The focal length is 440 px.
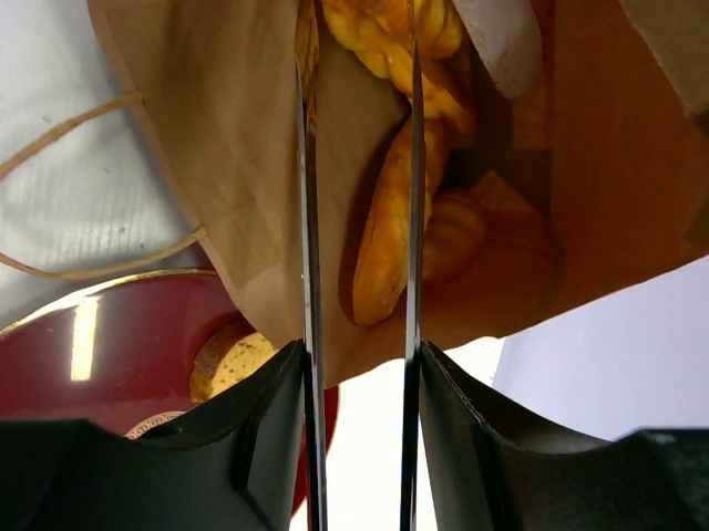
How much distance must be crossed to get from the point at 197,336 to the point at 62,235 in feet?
0.356

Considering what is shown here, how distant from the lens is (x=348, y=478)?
49.4cm

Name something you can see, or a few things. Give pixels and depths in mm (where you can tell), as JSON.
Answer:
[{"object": "cords", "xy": [67, 123]}, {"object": "white-edged bun", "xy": [499, 38], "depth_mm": 274}]

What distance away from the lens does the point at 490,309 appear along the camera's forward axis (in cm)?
26.4

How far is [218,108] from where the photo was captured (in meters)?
0.264

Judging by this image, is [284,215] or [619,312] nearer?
[284,215]

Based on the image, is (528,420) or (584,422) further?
(584,422)

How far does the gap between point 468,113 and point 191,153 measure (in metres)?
0.194

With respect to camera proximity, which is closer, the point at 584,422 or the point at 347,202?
the point at 347,202

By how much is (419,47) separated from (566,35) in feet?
0.299

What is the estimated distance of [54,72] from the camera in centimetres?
21.9

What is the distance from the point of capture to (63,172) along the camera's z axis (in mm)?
234

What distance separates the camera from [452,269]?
30.8 cm

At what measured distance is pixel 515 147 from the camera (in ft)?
1.029

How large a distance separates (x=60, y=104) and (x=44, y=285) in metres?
0.099

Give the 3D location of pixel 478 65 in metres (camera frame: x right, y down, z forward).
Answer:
(0.083, -0.150, 0.313)

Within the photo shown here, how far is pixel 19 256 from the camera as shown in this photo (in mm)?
232

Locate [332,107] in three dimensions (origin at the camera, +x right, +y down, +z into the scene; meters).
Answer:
(-0.022, -0.119, 0.313)
